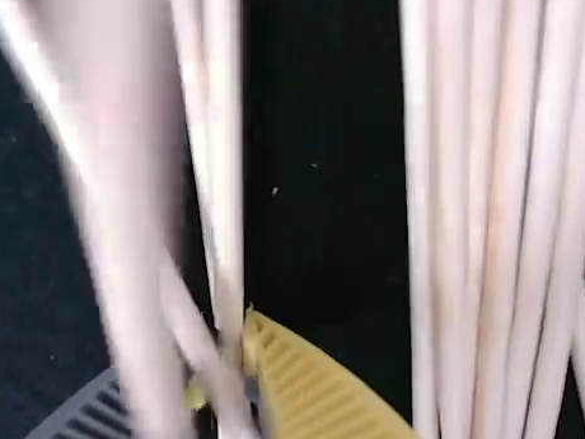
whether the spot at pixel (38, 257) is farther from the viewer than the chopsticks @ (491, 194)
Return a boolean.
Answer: false
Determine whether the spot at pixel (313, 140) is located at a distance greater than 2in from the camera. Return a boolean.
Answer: true
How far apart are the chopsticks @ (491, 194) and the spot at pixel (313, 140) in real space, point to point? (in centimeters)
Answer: roughly 5.4cm
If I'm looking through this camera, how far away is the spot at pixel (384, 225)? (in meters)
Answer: roughly 0.116m
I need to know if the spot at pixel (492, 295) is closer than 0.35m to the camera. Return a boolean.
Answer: true
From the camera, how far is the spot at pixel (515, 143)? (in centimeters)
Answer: roughly 13.7cm
